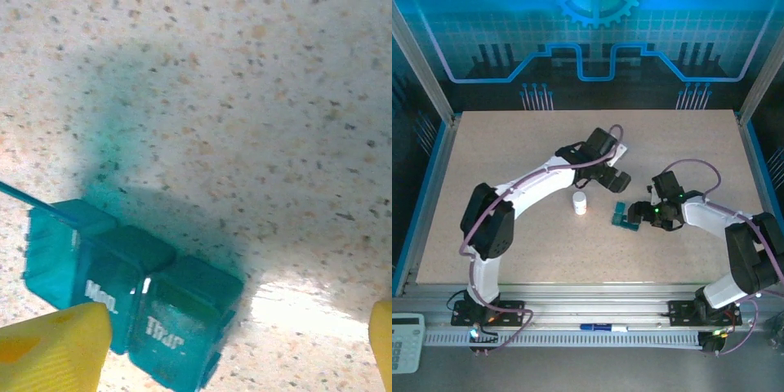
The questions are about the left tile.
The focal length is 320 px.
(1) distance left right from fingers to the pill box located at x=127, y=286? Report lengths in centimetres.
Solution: left by 3.8 centimeters
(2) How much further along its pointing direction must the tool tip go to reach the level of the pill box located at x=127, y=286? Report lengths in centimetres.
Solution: roughly 1.5 centimeters
